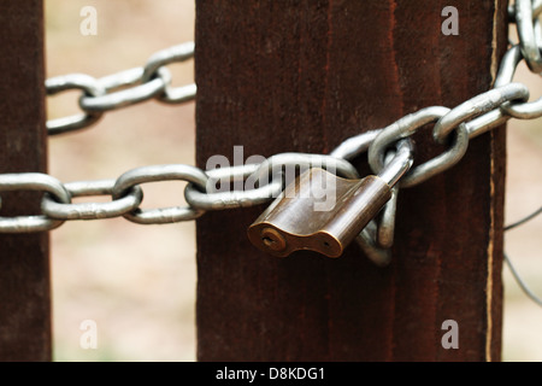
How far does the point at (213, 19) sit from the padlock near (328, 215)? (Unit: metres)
Roughly 0.087 metres.
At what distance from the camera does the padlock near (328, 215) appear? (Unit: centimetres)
About 40.4 centimetres.
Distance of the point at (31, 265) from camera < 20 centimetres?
No.
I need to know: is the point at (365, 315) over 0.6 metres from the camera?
No.
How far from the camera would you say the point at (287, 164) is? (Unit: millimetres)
It's roughly 419 millimetres from the lens.
